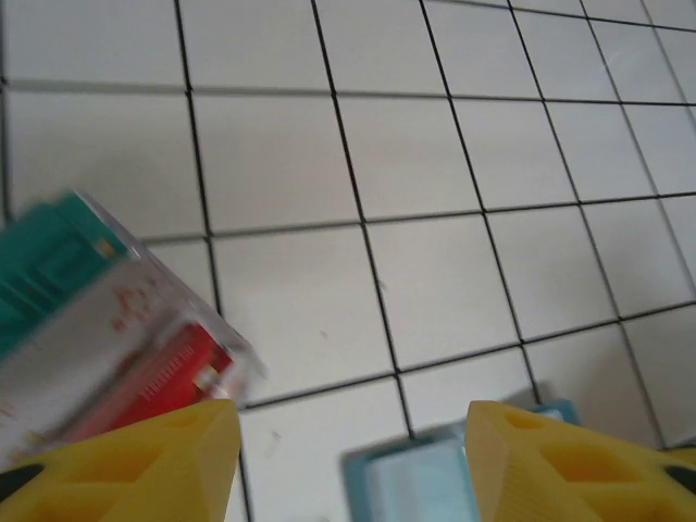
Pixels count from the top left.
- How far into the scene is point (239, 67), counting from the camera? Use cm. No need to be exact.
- 29 cm
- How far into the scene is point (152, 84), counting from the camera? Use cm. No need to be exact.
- 27 cm
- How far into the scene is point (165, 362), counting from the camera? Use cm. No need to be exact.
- 18 cm
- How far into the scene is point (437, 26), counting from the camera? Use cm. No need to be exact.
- 36 cm
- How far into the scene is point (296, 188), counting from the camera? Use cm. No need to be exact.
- 28 cm
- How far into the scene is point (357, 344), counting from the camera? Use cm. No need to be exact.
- 26 cm
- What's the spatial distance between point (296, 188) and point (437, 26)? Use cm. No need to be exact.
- 21 cm
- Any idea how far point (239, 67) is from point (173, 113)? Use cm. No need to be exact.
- 6 cm
